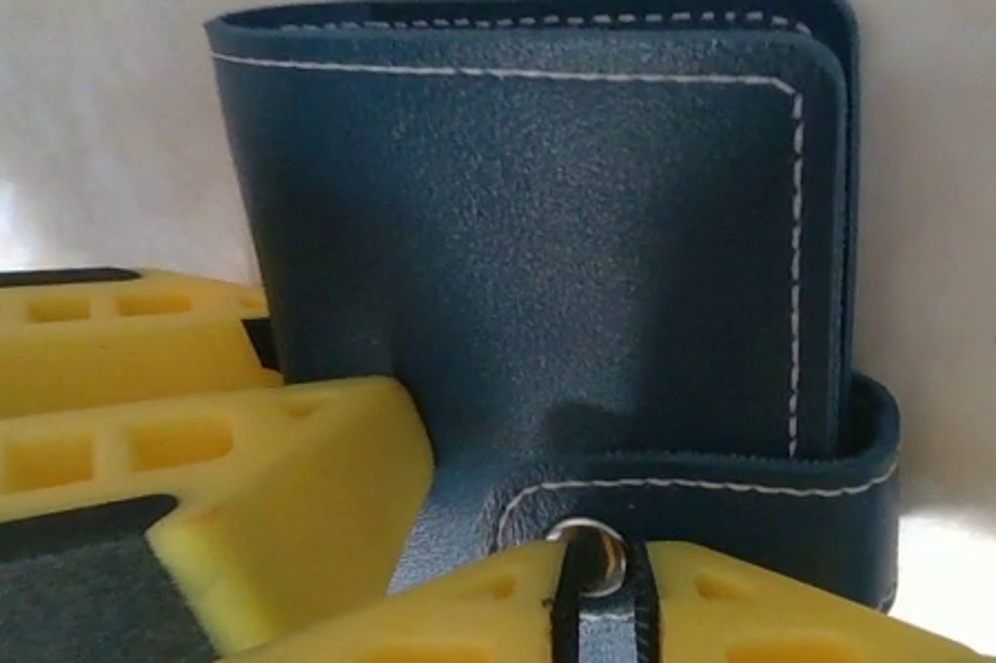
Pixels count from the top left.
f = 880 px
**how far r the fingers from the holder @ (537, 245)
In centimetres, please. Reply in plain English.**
The straight-line distance between the gripper tips and the holder @ (537, 245) is 3.7 cm.

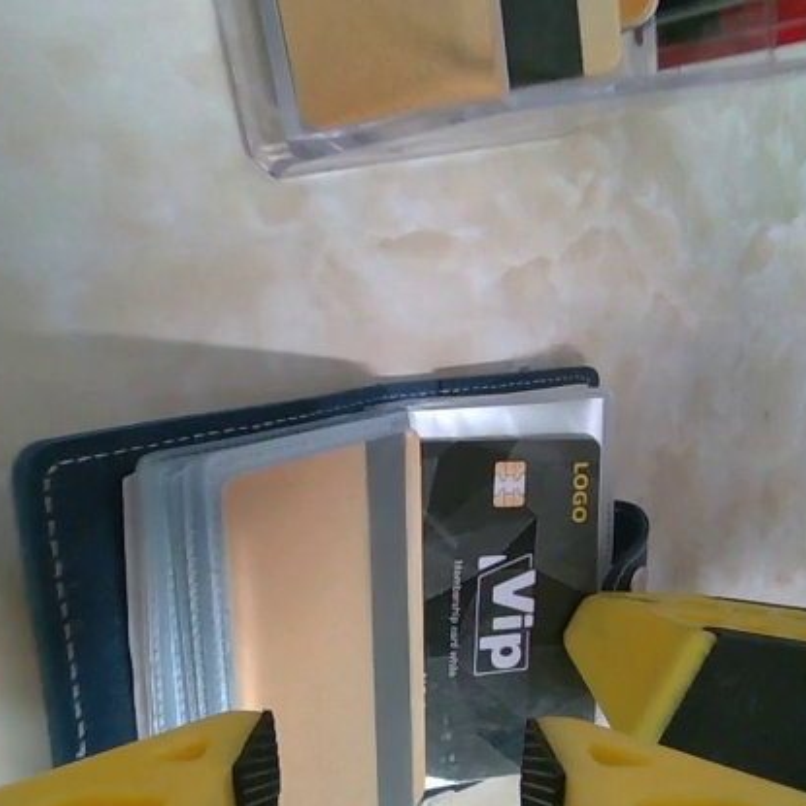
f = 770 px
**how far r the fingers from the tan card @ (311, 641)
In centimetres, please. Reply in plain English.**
The straight-line distance between the gripper tips and the tan card @ (311, 641) is 4.5 cm.

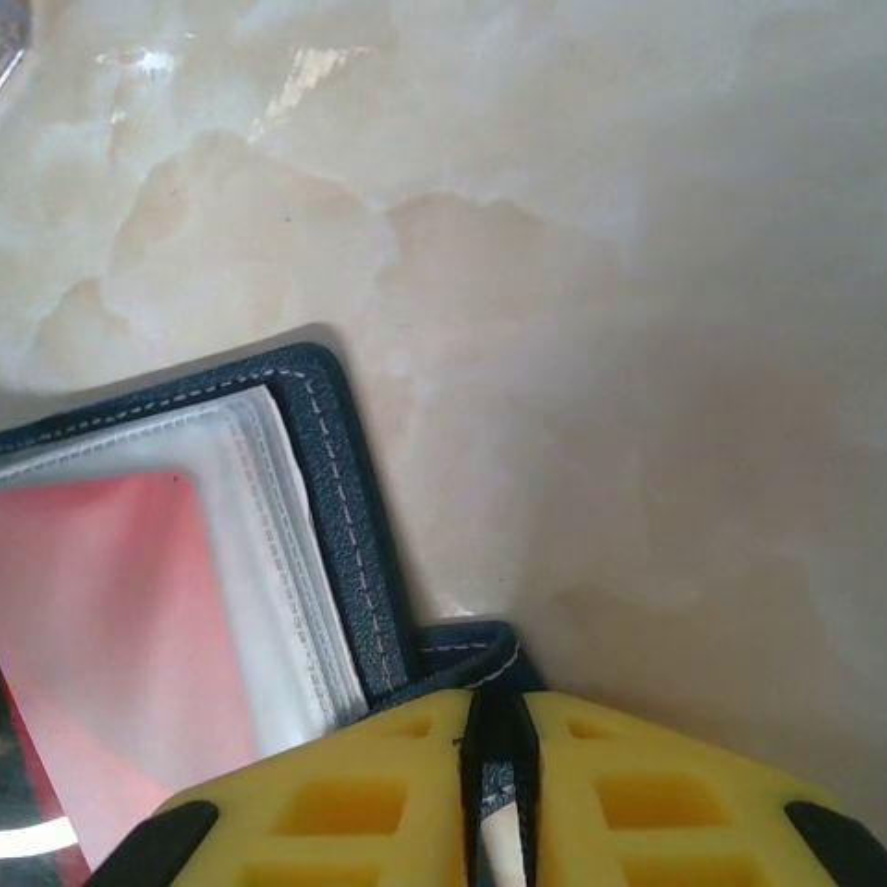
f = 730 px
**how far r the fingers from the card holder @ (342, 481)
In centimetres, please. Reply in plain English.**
The straight-line distance between the gripper tips and the card holder @ (342, 481) is 3.8 cm.

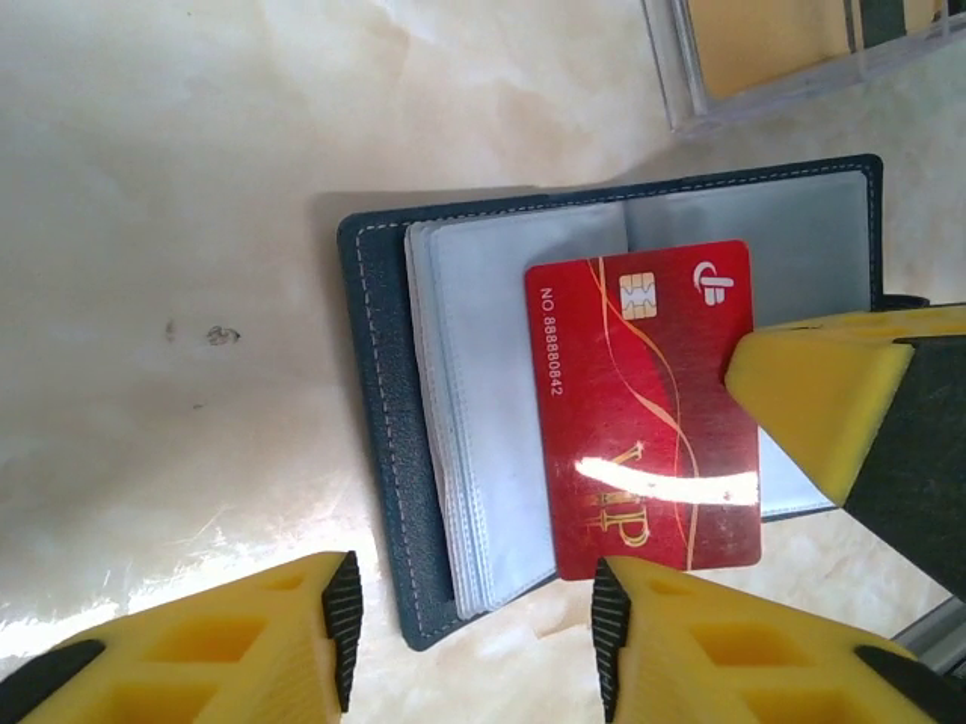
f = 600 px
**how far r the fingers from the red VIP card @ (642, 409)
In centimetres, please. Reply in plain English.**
The straight-line distance between the gripper tips and the red VIP card @ (642, 409) is 7.3 cm.

